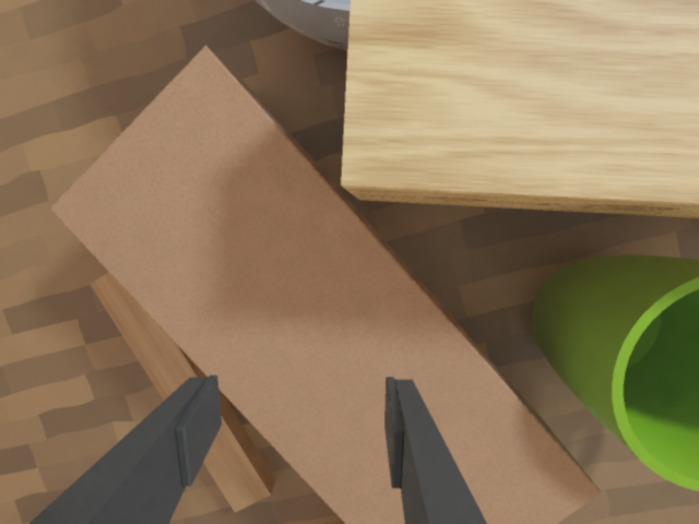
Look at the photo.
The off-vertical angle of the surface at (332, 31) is 5°.
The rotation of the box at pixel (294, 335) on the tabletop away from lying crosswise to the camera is 48°.
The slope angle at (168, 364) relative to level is 0°.
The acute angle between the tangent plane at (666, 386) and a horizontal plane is 84°.
